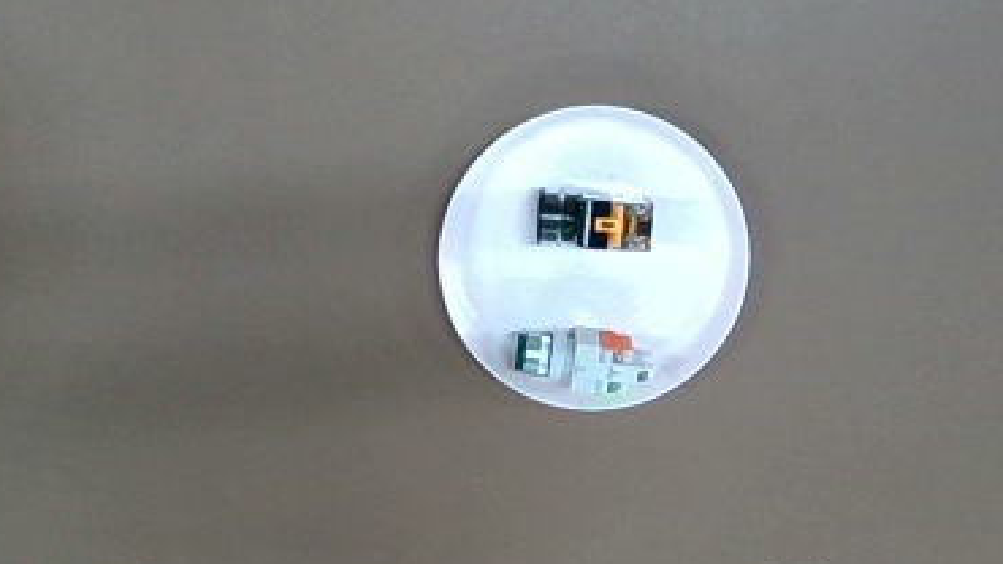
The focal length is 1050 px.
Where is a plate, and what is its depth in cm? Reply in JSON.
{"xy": [673, 296], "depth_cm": 64.1}
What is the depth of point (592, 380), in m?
0.617
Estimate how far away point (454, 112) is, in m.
0.629
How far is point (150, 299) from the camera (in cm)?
64.6
